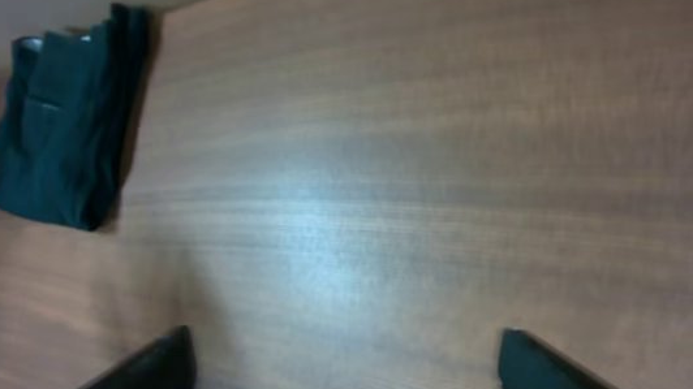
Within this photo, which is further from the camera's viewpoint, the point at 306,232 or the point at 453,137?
the point at 306,232

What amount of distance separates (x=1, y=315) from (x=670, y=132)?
74.2 centimetres

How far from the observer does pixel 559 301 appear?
0.233 m

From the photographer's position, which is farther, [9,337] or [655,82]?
[9,337]

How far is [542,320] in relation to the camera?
0.235 m

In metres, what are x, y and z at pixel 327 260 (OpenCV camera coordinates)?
(-0.014, 0.050, 0.318)

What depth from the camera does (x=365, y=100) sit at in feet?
1.090

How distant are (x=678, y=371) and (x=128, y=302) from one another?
0.448m

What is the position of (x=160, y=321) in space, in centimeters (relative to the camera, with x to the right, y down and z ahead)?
(-17.4, 12.0, 39.9)

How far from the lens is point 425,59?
312 mm

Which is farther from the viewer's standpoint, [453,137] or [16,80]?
[16,80]

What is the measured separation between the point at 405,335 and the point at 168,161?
0.310 m

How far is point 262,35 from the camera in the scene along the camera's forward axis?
412 mm

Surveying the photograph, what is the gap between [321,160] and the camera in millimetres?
342

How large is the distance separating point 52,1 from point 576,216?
2.037 feet

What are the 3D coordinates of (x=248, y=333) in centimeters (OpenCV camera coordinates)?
(-7.9, 11.2, 34.3)

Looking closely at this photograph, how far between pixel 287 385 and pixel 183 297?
0.140 metres

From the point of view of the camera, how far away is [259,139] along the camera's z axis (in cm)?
38.4

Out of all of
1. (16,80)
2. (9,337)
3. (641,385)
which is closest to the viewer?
(641,385)

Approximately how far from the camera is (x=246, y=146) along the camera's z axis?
39.0cm

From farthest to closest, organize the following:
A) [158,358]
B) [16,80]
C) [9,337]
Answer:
[16,80] → [9,337] → [158,358]

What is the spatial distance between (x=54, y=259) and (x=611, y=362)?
588mm

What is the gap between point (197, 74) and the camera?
0.454m
